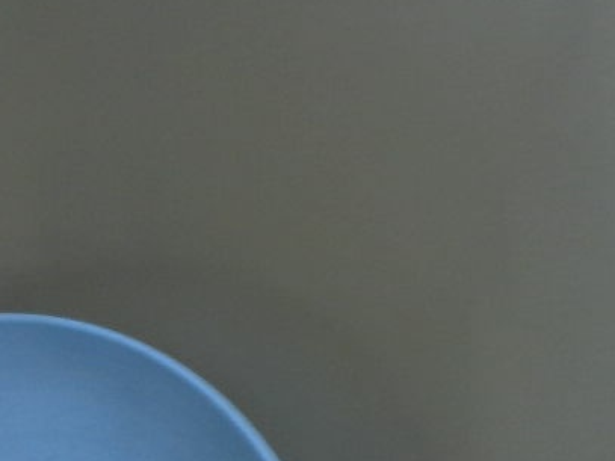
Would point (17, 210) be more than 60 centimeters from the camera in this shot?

Nope.

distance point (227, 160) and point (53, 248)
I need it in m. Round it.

Roughly 0.07 meters.

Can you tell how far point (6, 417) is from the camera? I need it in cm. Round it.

Roughly 24 centimeters.

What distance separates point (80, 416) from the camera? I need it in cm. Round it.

Roughly 24 centimeters.

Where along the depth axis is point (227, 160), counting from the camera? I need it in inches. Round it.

Roughly 10 inches.

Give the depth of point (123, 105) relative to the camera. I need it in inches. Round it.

Roughly 10 inches.

